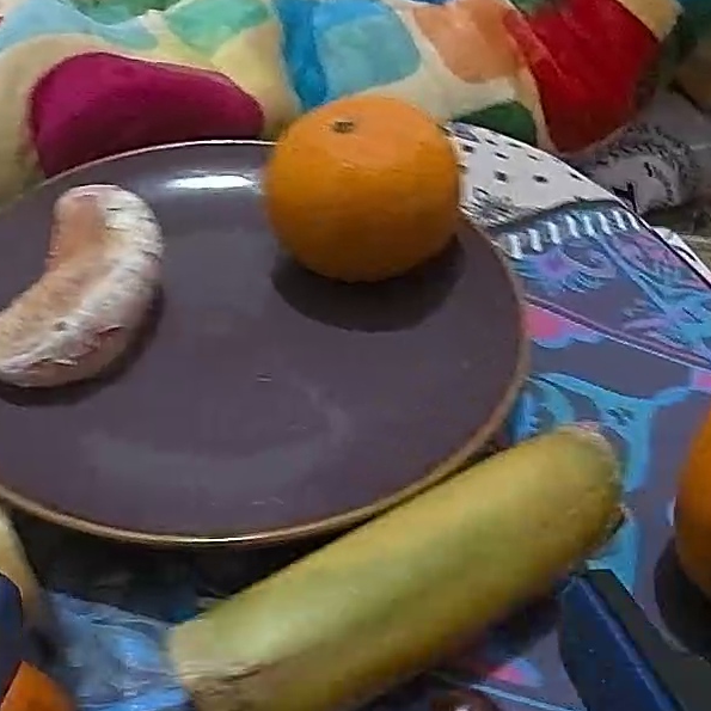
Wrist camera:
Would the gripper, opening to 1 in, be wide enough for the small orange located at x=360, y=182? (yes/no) No.
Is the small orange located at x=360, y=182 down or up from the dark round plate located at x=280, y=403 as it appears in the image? Up.
